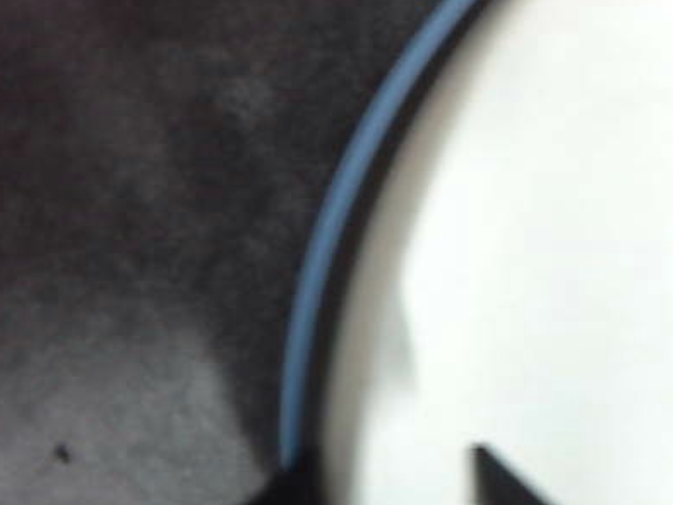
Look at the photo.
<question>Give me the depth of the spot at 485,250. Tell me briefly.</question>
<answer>About 15.2 centimetres from the camera.</answer>
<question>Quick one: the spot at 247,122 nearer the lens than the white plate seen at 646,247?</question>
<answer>yes</answer>
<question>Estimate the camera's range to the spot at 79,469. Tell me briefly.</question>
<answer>Depth: 14.2 centimetres.</answer>
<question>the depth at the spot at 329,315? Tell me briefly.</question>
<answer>About 14.8 centimetres.</answer>
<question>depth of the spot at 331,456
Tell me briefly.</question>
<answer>Maybe 14.8 centimetres.</answer>
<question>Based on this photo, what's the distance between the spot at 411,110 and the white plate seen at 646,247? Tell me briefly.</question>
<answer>Estimated: 7.0 centimetres.</answer>
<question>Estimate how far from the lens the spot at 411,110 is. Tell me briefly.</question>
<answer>Depth: 14.5 centimetres.</answer>
